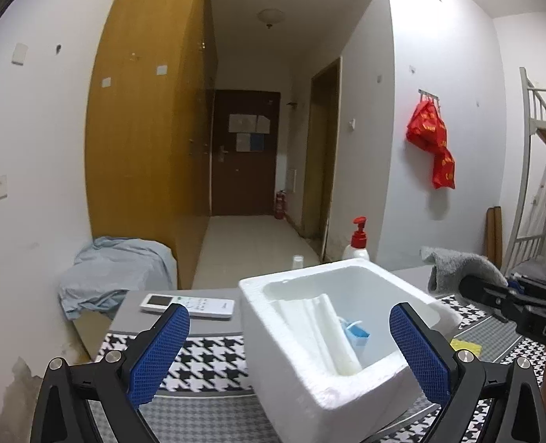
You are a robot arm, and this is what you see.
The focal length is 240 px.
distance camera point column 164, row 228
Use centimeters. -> The depth is 132.2 cm.
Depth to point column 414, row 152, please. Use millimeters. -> Roughly 1330 mm from the viewpoint.
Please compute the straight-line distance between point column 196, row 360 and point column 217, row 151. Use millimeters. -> 3656 mm
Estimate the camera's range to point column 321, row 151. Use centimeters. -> About 276.6 cm from the camera.
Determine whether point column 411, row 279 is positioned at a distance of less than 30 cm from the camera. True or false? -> false
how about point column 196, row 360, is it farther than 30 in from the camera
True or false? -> false
